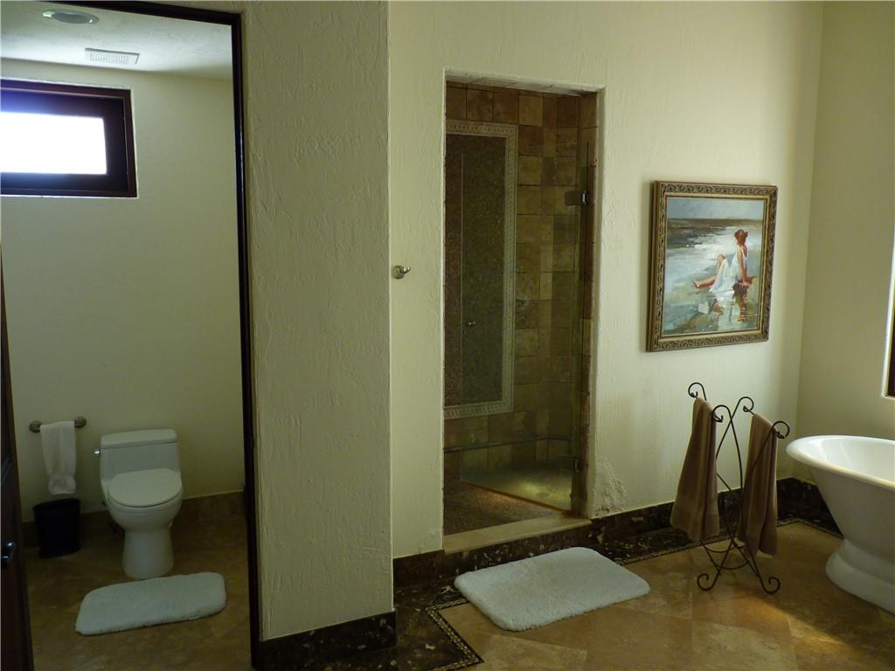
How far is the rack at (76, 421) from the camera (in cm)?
377.8
